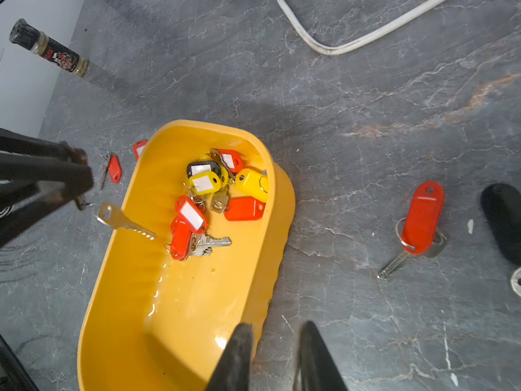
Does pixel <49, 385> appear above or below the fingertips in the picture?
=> Below
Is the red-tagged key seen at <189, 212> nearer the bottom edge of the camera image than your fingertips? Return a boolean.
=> False
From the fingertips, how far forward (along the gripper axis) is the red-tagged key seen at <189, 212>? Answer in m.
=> Approximately 0.176m
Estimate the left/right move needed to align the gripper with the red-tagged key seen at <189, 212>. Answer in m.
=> Left by 0.094m
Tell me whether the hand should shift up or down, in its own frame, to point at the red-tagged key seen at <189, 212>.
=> Down
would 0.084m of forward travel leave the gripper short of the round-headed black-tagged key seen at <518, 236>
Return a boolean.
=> False
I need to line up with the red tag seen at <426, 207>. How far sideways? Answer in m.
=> Right by 0.102m
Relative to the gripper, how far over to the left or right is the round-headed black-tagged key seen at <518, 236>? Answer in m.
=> Right by 0.146m
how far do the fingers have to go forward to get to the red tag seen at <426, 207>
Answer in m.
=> Approximately 0.093m
